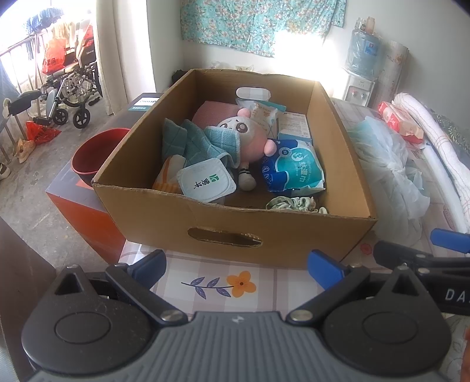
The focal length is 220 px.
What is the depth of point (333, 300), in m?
0.066
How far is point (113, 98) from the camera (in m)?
1.430
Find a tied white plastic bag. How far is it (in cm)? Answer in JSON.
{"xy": [388, 164], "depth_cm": 27.0}
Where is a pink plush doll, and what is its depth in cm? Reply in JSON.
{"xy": [250, 138], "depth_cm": 31.2}
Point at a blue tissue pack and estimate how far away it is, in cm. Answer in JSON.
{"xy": [294, 170], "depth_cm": 30.4}
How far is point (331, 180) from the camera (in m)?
0.280
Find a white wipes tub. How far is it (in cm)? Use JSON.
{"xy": [206, 184], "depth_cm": 25.0}
